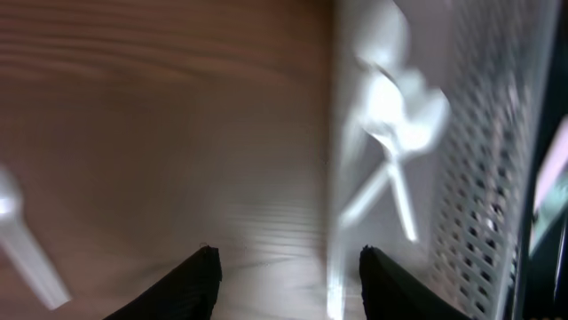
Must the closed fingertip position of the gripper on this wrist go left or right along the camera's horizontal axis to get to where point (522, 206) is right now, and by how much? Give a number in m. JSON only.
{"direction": "right", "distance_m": 0.165}

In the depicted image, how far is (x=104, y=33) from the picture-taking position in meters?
0.262

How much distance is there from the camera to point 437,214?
11.32 inches

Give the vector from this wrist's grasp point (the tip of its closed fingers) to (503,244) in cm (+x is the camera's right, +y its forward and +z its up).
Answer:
(15.8, 11.0, -2.6)

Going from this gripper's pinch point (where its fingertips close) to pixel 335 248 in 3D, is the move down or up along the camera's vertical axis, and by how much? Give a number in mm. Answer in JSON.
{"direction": "down", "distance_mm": 57}

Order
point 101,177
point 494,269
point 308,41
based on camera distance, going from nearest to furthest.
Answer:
point 494,269, point 308,41, point 101,177

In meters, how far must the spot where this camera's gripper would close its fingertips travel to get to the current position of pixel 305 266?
0.222

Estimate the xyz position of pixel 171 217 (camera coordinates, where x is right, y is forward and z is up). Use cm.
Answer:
(-11.7, 29.3, -5.8)

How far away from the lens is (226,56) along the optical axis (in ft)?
0.874

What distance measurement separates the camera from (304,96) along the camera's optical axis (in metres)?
0.273

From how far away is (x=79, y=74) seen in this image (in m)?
0.269

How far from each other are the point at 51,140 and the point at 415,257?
1.262 feet

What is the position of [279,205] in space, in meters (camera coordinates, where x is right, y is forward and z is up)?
(-0.007, 0.291, -0.045)

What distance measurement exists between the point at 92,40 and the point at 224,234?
221 millimetres

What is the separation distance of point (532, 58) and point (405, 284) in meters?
0.203

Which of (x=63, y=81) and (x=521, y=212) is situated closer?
(x=521, y=212)

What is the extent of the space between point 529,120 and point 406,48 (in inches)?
4.67

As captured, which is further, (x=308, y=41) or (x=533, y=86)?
(x=308, y=41)

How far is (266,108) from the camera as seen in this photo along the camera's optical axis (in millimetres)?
275

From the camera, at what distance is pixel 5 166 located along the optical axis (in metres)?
0.284

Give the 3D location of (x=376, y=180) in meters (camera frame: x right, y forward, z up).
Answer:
(0.090, 0.285, -0.019)

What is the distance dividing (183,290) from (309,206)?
230 mm

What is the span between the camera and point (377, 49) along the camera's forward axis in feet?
0.864

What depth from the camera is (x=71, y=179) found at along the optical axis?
11.25 inches

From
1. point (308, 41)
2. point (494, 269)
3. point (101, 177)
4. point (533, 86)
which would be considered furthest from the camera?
point (101, 177)

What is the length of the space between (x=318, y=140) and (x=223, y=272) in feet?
0.557
